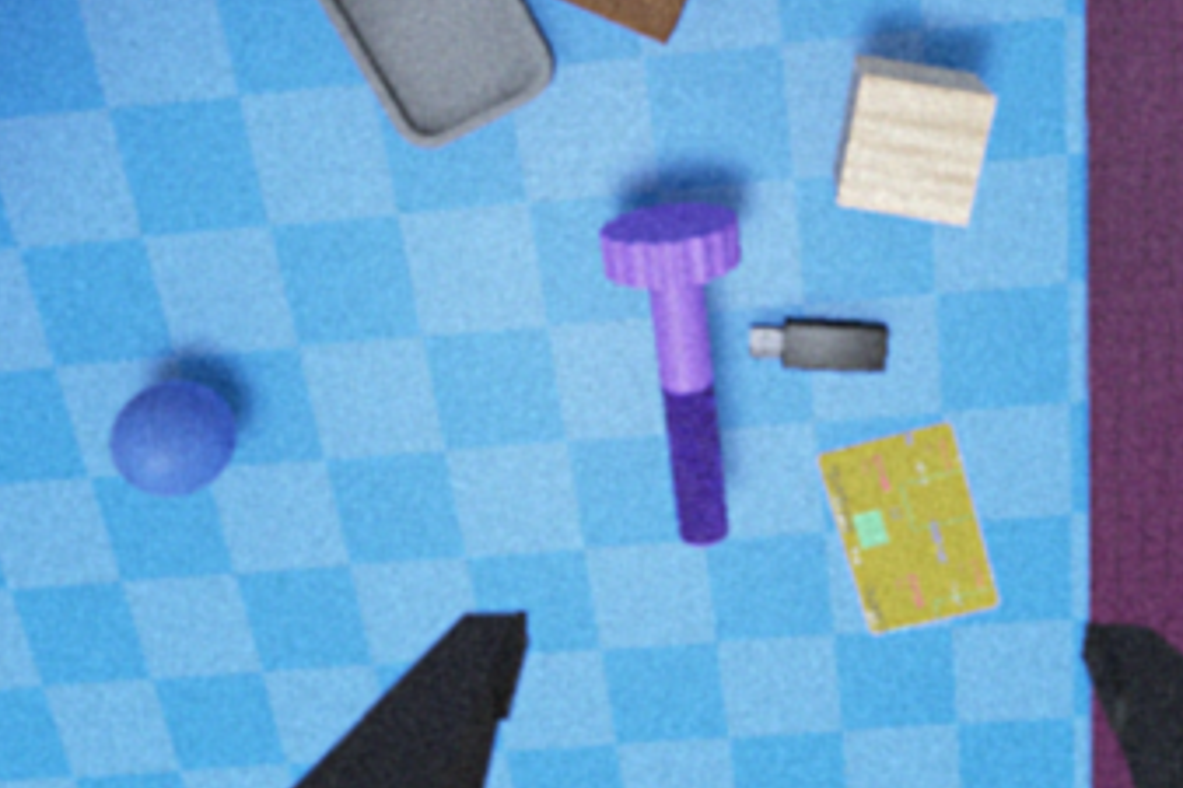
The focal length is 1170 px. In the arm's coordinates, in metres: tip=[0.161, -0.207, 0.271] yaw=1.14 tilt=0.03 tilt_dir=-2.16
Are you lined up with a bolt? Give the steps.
Bolt: at (673, 267)
Going straight down, the gripper lands at: (787, 140)
Gap right in the picture ≈ -0.036 m
Gap up in the picture ≈ -0.032 m
Picture right, in the arm's axes = (cos(yaw), sin(yaw)) = (cos(1.14), sin(1.14)) = (0.418, 0.909)
Picture up, in the arm's axes = (-sin(yaw), cos(yaw)) = (-0.909, 0.418)
Move = gap right * picture right + gap up * picture up = -0.036 * (0.418, 0.909) + (-0.032) * (-0.909, 0.418) = (0.014, -0.046) m
Target = tip + move = (0.161, -0.207) + (0.014, -0.046) = (0.175, -0.253) m
Length of the move = sqrt(0.014^2 + (-0.046)^2) = 0.048 m
Lined up (within 0.02 m)? 0.048 >= 0.02, so no
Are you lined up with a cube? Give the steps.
Cube: at (911, 138)
Going straight down, the gripper lands at: (787, 140)
Gap right in the picture ≈ 0.039 m
Gap up in the picture ≈ 0.011 m
Picture right, in the arm's axes = (cos(yaw), sin(yaw)) = (cos(1.14), sin(1.14)) = (0.418, 0.909)
Picture up, in the arm's axes = (-sin(yaw), cos(yaw)) = (-0.909, 0.418)
Move = gap right * picture right + gap up * picture up = 0.039 * (0.418, 0.909) + 0.011 * (-0.909, 0.418) = (0.006, 0.040) m
Target = tip + move = (0.161, -0.207) + (0.006, 0.040) = (0.167, -0.167) m
Length of the move = sqrt(0.006^2 + 0.040^2) = 0.040 m
Lined up (within 0.02 m)? 0.040 >= 0.02, so no
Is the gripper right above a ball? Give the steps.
Ball: at (173, 439)
Going straight down, the gripper lands at: (787, 140)
Gap right in the picture ≈ -0.215 m
Gap up in the picture ≈ -0.104 m
Picture right, in the arm's axes = (cos(yaw), sin(yaw)) = (cos(1.14), sin(1.14)) = (0.418, 0.909)
Picture up, in the arm's axes = (-sin(yaw), cos(yaw)) = (-0.909, 0.418)
Move = gap right * picture right + gap up * picture up = -0.215 * (0.418, 0.909) + (-0.104) * (-0.909, 0.418) = (0.005, -0.239) m
Target = tip + move = (0.161, -0.207) + (0.005, -0.239) = (0.166, -0.446) m
Length of the move = sqrt(0.005^2 + (-0.239)^2) = 0.239 m
Lined up (within 0.02 m)? 0.239 >= 0.02, so no
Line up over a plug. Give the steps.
Plug: at (824, 344)
Going straight down, the gripper lands at: (787, 140)
Gap right in the picture ≈ 0.016 m
Gap up in the picture ≈ -0.074 m
Picture right, in the arm's axes = (cos(yaw), sin(yaw)) = (cos(1.14), sin(1.14)) = (0.418, 0.909)
Picture up, in the arm's axes = (-sin(yaw), cos(yaw)) = (-0.909, 0.418)
Move = gap right * picture right + gap up * picture up = 0.016 * (0.418, 0.909) + (-0.074) * (-0.909, 0.418) = (0.074, -0.016) m
Target = tip + move = (0.161, -0.207) + (0.074, -0.016) = (0.235, -0.223) m
Length of the move = sqrt(0.074^2 + (-0.016)^2) = 0.076 m
Lined up already (within 0.02 m)? 0.076 >= 0.02, so no
